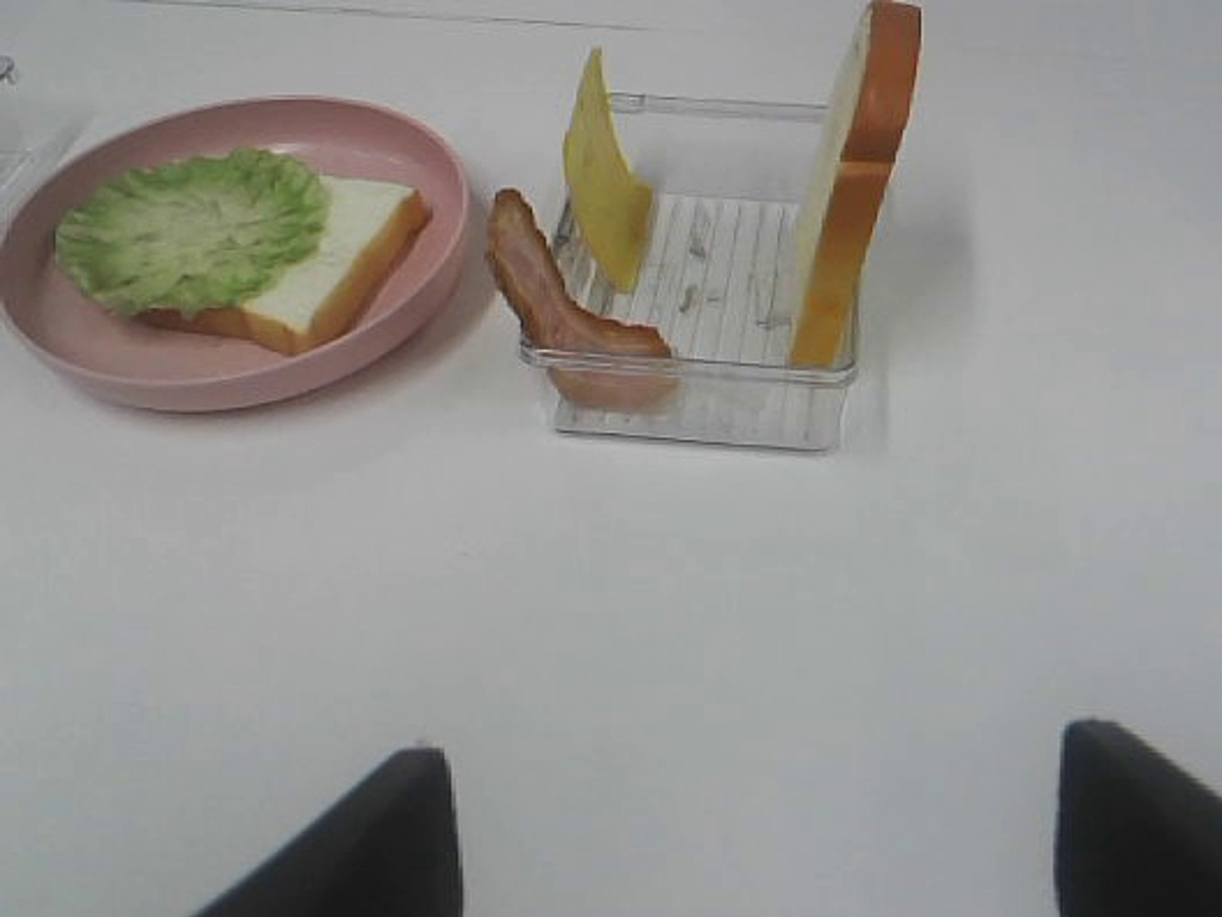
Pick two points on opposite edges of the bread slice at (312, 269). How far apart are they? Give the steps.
Real span ≈ 11.0 cm
Edges: (227, 334), (416, 192)
Span in the image = √((416 - 227)² + (334 - 192)²) = 236 px
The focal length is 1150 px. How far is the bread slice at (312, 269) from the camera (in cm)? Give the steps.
Depth = focal length × real span / span in the image = 1150 × 11.0 / 236 = 53.6 cm
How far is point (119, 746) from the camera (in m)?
0.387
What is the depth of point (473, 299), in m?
0.532
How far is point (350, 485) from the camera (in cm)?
46.0
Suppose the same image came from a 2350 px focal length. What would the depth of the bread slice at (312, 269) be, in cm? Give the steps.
Depth = focal length × real span / span in the image = 2350 × 11.0 / 236 = 109.5 cm
